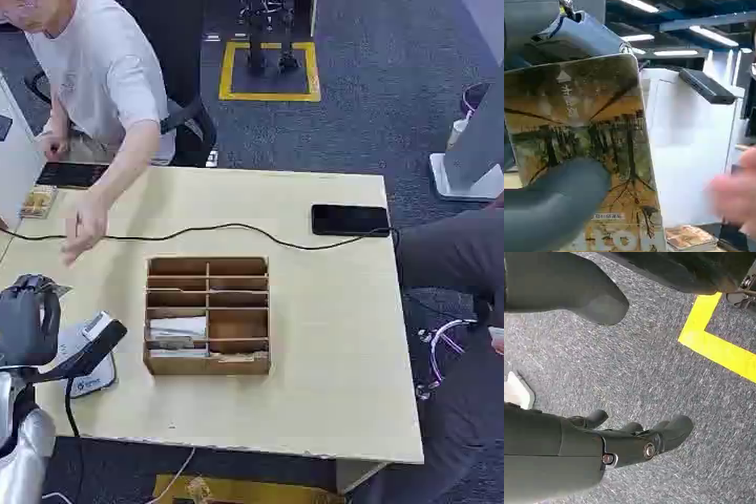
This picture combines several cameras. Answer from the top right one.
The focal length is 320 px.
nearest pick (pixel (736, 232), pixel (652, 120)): pixel (652, 120)
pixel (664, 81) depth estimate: 448 millimeters
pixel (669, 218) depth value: 495 millimeters
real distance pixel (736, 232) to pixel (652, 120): 240 millimeters
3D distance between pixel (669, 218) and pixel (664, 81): 210 millimeters
